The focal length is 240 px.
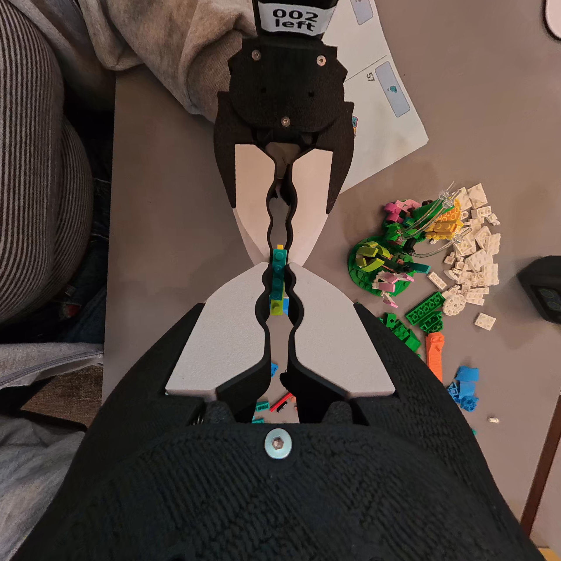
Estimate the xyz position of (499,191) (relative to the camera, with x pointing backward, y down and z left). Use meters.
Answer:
(-0.271, -0.103, -0.253)

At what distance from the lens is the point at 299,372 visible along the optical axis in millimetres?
70

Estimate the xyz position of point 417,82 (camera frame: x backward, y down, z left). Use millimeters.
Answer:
(-252, -212, -147)

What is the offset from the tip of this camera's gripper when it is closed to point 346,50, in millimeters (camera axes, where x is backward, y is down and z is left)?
(-101, -232, -69)

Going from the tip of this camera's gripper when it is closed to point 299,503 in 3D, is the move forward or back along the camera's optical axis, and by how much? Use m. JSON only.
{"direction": "back", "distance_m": 0.103}

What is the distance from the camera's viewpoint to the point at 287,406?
0.975 feet

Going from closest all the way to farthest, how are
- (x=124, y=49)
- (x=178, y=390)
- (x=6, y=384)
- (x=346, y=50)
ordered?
1. (x=178, y=390)
2. (x=6, y=384)
3. (x=124, y=49)
4. (x=346, y=50)

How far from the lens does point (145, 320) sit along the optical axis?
27.6 cm

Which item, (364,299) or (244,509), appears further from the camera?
(364,299)

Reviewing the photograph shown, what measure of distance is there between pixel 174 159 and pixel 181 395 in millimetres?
264

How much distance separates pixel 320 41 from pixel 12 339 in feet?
1.534

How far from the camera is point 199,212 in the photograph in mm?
262

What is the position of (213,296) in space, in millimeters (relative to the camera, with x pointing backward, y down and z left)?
(-99, 7, 28)

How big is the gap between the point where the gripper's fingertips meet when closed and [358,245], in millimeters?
157

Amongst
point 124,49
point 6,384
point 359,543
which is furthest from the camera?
point 124,49

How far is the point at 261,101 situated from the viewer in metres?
0.148

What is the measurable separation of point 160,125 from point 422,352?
400 mm

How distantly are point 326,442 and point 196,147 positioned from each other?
0.287 metres

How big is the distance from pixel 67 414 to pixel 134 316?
4.018ft

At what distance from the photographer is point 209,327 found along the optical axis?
8.4cm

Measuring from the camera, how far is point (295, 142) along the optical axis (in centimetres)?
16.7

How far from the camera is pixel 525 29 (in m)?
0.249

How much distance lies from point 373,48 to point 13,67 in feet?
1.046

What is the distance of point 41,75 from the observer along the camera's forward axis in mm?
195

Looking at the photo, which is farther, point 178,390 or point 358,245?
point 358,245

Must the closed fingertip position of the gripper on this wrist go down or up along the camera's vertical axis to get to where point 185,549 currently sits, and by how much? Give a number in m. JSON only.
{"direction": "down", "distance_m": 0.051}
